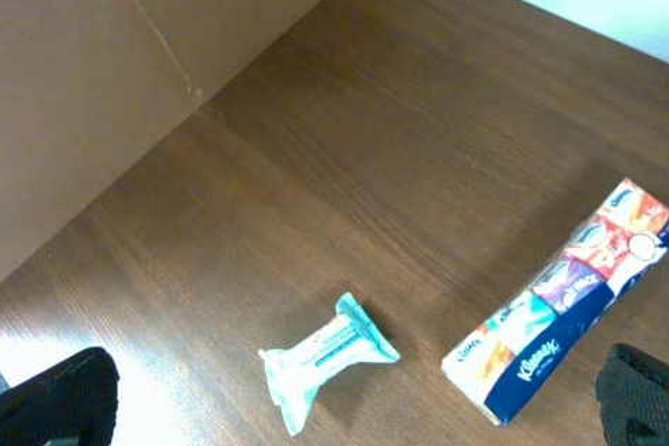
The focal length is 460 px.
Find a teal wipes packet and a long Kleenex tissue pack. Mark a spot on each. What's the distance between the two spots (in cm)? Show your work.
Teal wipes packet: pixel (348, 342), depth ≈ 43.7 cm
Long Kleenex tissue pack: pixel (498, 364), depth ≈ 40.3 cm
Offset across the image ≈ 13.4 cm
Depth offset = 43.7 - 40.3 = 3.4 cm
Total distance = √(offset across the image² + depth offset²) = √(13.4² + 3.4²) = 13.8 cm
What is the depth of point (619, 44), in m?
0.619
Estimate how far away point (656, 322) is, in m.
0.456
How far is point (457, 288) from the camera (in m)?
0.496
